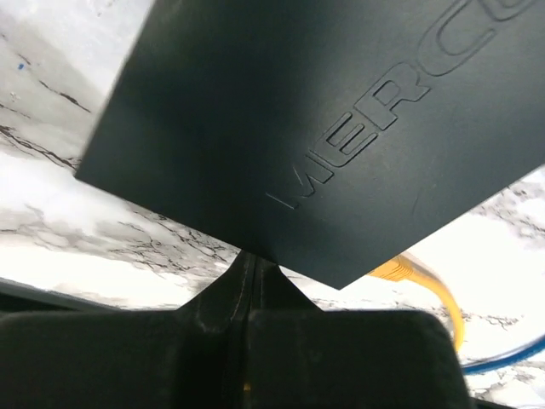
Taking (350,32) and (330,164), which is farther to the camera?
(330,164)

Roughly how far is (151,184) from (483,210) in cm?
13.2

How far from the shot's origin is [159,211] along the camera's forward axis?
0.106 m

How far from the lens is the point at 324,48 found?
0.071 metres

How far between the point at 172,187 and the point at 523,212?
144 millimetres

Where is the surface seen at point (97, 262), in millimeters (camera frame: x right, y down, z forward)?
(-81, 25, 151)

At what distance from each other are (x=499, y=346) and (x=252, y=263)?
0.800ft

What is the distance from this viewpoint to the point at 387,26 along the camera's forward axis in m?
0.067

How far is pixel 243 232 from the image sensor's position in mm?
110

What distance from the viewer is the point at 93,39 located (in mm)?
84

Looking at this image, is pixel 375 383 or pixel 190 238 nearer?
pixel 375 383

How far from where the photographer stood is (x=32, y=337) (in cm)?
3.2

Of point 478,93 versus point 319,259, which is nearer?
point 478,93

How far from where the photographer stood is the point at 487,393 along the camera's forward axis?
1.139 feet

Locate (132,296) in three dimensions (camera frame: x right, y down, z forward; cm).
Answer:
(-7.4, 4.6, 17.3)

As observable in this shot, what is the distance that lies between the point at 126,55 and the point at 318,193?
2.53 inches

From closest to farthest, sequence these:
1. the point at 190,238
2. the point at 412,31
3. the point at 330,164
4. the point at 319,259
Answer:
the point at 412,31
the point at 330,164
the point at 319,259
the point at 190,238

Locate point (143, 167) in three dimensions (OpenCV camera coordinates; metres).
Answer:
(-0.038, -0.012, 0.095)

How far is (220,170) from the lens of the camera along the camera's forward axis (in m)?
0.094

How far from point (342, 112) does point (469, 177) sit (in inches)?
1.68

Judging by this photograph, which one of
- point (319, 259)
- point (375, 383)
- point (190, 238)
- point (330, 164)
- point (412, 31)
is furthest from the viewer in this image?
point (190, 238)

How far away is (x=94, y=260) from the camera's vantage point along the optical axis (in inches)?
5.89

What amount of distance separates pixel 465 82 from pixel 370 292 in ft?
0.435
